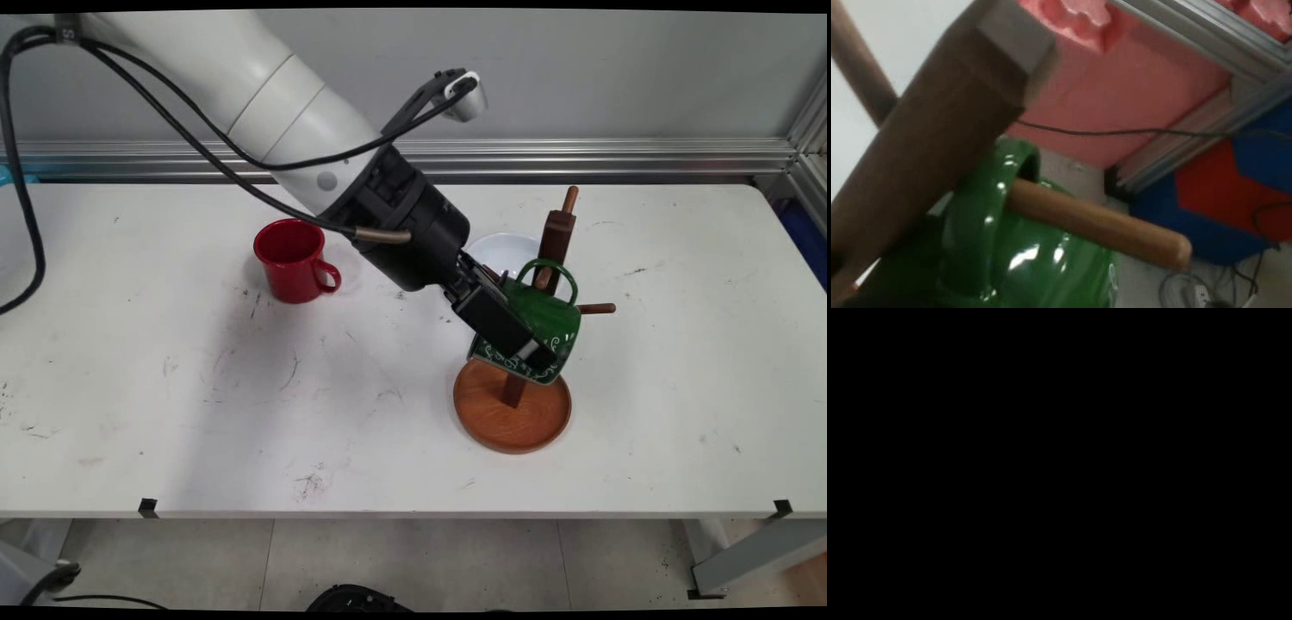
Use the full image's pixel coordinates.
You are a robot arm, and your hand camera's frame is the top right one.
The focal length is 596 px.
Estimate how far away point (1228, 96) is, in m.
1.131
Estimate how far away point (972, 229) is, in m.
0.145
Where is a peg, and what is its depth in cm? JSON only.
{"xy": [1095, 227], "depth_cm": 14.3}
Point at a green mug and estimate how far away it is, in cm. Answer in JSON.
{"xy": [1026, 271], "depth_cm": 16.2}
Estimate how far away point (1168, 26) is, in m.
0.972
